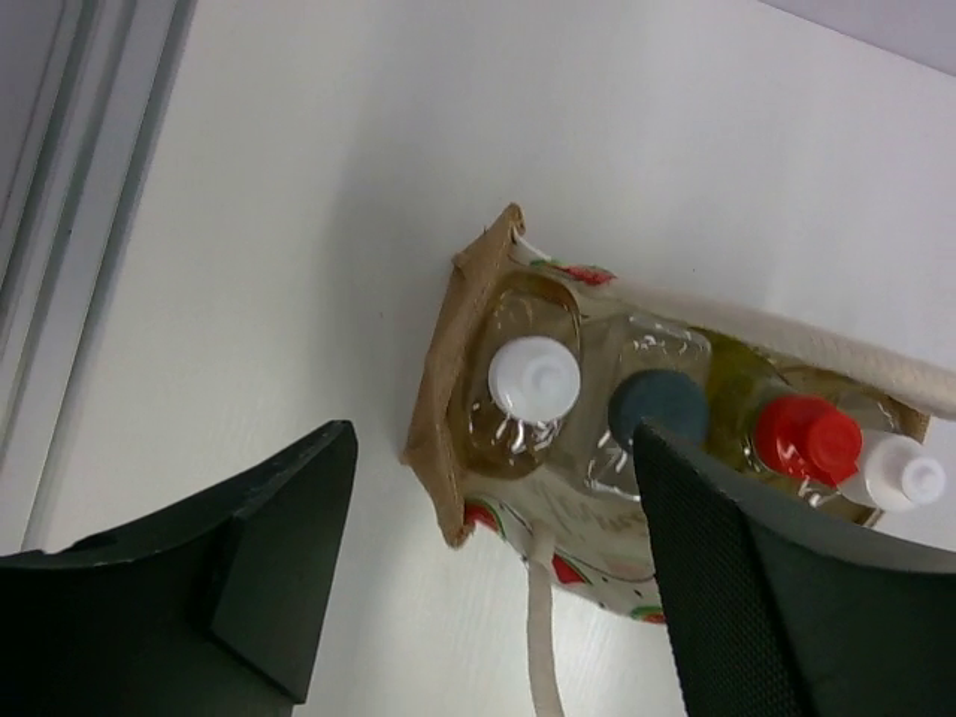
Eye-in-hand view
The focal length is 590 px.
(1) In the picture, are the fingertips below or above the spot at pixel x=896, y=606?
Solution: above
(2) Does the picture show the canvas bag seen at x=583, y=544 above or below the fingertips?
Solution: below
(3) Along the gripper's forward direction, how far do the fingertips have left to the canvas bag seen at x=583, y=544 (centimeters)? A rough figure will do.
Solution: 3
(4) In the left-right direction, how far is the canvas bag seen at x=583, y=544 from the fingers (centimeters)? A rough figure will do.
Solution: 5 right
